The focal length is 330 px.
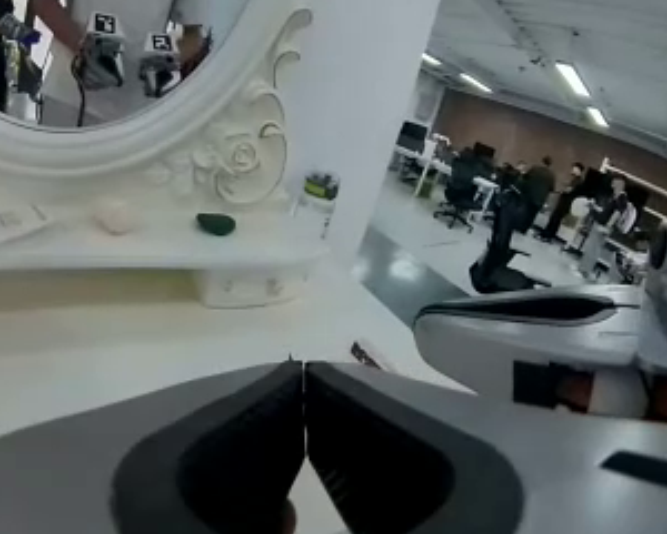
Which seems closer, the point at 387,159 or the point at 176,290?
the point at 176,290

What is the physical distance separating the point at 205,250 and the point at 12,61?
32.6 cm

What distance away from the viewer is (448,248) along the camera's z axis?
3.586 metres

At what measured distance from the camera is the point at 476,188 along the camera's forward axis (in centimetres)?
417.6

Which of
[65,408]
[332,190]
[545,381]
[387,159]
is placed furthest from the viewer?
[387,159]

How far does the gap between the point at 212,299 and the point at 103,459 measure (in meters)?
0.393

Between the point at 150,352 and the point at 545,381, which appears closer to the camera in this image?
the point at 545,381

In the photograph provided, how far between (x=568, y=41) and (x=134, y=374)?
4661 millimetres

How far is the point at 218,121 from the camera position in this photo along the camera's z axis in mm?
403

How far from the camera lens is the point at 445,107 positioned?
4438 mm

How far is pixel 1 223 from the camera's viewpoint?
0.263m

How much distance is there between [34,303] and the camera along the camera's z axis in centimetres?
31.9

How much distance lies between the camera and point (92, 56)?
0.935 feet

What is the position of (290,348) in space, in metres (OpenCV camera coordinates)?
(-0.054, 0.105, 0.432)

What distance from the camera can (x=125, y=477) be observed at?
53mm

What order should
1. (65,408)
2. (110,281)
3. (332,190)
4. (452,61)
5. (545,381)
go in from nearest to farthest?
1. (545,381)
2. (65,408)
3. (110,281)
4. (332,190)
5. (452,61)

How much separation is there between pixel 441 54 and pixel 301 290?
178.79 inches

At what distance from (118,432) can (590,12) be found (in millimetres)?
3948

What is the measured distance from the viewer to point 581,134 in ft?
13.260

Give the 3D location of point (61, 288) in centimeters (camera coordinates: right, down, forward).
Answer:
(-34.4, 4.1, 35.6)

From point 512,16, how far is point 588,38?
875 millimetres

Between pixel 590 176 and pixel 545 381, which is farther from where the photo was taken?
pixel 590 176

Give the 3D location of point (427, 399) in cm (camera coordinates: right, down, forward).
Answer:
(2.5, 3.6, 8.9)
